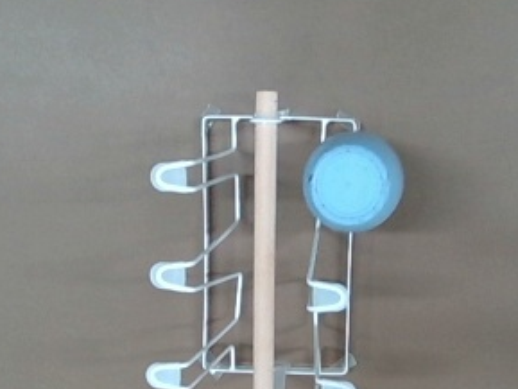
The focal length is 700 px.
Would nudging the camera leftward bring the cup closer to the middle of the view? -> no
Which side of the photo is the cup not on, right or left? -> left
